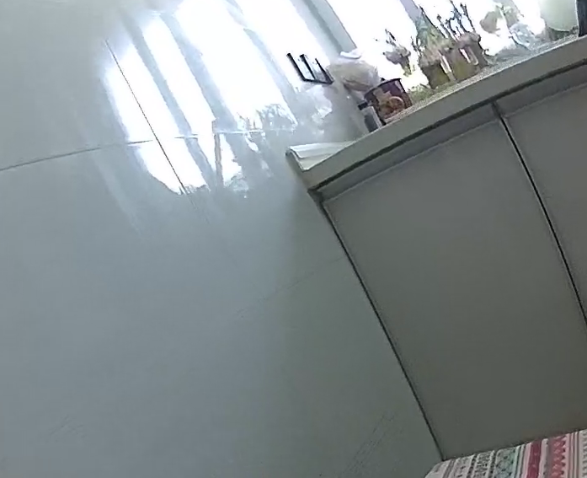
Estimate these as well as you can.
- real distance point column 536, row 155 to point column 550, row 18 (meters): 0.53
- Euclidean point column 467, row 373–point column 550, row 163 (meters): 0.46
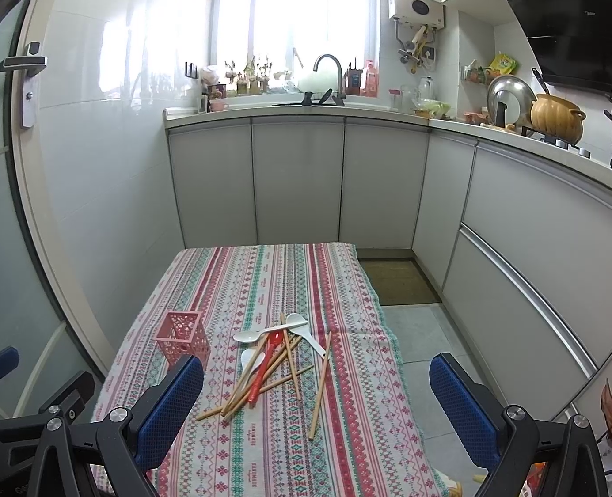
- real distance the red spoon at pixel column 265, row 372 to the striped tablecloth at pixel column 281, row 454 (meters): 0.16
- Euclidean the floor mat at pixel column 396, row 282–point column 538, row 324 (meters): 0.81
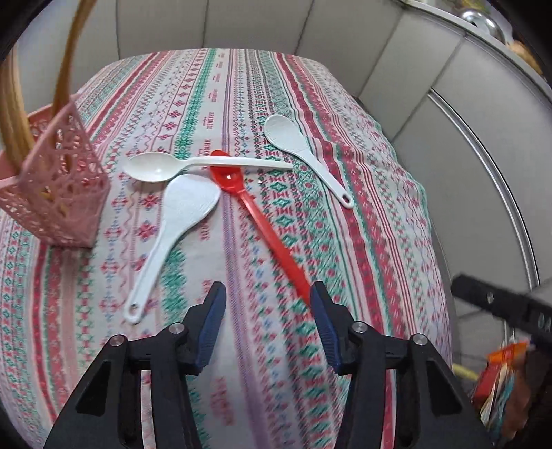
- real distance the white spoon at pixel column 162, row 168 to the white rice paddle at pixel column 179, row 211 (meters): 0.05
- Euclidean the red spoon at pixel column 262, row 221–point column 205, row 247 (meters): 0.05
